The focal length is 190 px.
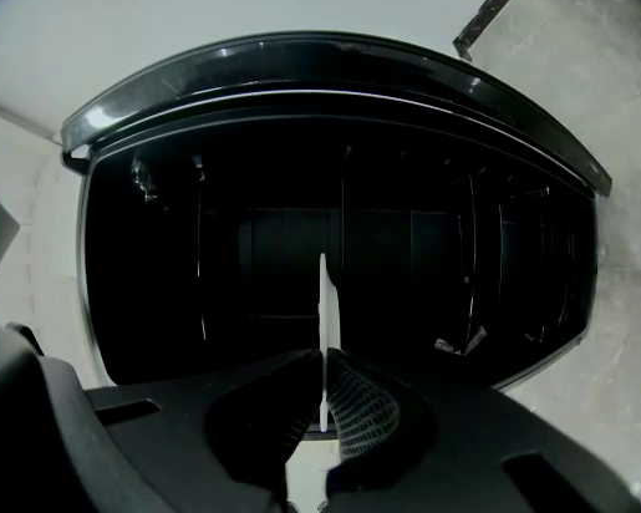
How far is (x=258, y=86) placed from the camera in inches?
5.06

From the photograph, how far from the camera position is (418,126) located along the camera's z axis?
0.16 m

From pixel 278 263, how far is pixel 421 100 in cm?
43.0

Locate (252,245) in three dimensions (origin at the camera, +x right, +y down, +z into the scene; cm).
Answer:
(-17.7, -2.7, 47.0)

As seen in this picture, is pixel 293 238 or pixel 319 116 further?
pixel 293 238

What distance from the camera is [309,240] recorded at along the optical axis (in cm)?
47.3

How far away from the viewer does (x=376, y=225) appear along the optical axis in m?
0.48

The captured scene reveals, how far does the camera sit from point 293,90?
13.4cm

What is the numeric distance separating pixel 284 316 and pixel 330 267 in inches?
6.98

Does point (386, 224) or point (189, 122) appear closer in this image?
point (189, 122)

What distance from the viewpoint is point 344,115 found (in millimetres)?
157

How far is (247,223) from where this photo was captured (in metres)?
0.47

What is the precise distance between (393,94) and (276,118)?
11.3cm

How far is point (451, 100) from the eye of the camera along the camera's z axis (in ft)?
0.41

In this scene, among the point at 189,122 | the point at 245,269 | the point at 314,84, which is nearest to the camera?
the point at 314,84

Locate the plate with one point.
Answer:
(324, 310)

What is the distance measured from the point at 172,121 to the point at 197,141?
3.8 centimetres

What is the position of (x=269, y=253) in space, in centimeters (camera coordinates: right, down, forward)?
(-13.1, -0.8, 47.2)
